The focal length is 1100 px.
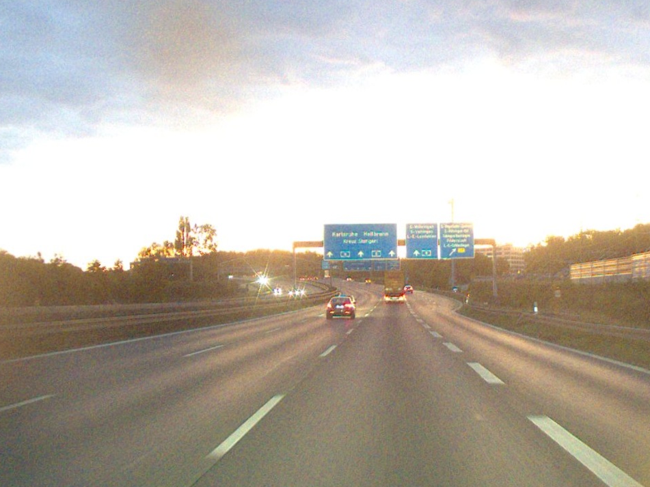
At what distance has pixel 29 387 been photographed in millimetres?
18551

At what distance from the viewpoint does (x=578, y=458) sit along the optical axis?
10.3 metres

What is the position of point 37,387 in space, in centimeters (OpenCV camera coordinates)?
(-471, 227, 1855)

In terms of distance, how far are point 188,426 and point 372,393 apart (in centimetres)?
487

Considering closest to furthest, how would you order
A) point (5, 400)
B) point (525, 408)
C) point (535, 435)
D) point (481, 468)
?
point (481, 468) → point (535, 435) → point (525, 408) → point (5, 400)

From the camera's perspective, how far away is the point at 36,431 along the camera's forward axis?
12777 millimetres

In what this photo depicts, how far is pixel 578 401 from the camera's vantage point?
52.3 ft

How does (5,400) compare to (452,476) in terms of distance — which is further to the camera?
(5,400)

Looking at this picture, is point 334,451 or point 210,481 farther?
point 334,451

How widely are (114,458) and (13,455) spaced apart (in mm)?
982

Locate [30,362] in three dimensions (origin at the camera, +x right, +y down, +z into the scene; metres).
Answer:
(-6.55, 2.54, 25.18)

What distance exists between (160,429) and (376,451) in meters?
3.10

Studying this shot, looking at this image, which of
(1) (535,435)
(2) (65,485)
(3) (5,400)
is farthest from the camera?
(3) (5,400)

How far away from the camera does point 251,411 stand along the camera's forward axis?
14.7 meters

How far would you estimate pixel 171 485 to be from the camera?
895 centimetres

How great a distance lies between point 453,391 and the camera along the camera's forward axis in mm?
17637

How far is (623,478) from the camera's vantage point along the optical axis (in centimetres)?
918

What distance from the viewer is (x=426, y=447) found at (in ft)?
36.5

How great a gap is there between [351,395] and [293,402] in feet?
5.03

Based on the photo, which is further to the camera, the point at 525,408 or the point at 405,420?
the point at 525,408

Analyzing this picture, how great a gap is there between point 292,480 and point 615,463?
304cm

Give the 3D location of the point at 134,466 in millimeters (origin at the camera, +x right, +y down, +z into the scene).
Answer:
(-1698, 1902, 9941)

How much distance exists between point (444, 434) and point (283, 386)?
21.7 ft
